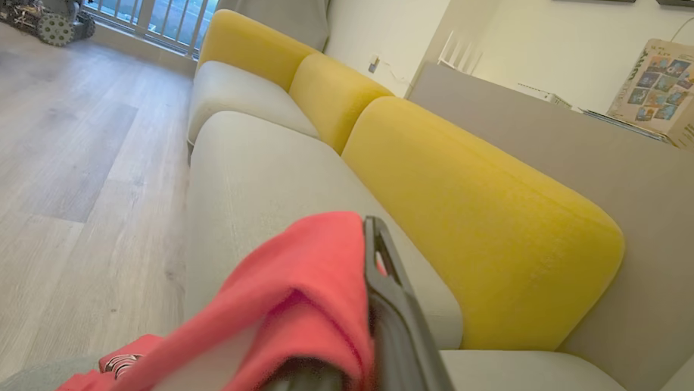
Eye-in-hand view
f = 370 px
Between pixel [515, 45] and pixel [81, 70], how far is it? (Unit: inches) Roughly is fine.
roughly 98 inches
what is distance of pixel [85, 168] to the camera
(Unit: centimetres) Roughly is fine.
Maybe 138 centimetres.
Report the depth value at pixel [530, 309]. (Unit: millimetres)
833 millimetres or so.
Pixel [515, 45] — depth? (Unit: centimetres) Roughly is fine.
Depth: 180 centimetres.
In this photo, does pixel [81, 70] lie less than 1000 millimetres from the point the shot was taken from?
no
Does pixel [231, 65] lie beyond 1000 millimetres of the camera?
yes
